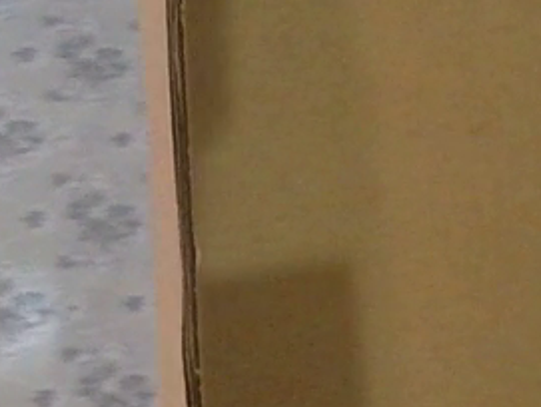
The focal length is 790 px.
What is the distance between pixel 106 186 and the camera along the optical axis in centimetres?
53.1

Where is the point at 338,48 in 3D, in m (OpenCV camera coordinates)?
(0.011, -0.027, 0.139)

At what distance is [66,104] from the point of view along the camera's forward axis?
1.749 feet

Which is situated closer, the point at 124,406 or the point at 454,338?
the point at 454,338

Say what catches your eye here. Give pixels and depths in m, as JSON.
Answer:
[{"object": "paper box", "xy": [498, 268], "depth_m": 0.156}]

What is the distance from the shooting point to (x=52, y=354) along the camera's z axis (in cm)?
48.3

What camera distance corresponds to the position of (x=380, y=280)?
0.141 meters

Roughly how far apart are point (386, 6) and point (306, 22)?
0.062 feet

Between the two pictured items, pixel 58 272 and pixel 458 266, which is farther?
pixel 58 272

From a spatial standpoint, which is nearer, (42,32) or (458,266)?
(458,266)

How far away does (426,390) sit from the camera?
0.472 feet

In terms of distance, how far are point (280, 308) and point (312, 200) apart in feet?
0.063

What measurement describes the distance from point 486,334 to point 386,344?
2.5cm

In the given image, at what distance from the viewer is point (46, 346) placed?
48.3 centimetres

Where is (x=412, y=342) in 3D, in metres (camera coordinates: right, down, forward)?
(0.025, 0.025, 0.143)

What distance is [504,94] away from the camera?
0.160m

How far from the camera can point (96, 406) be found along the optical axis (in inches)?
19.20

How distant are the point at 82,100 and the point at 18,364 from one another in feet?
0.612
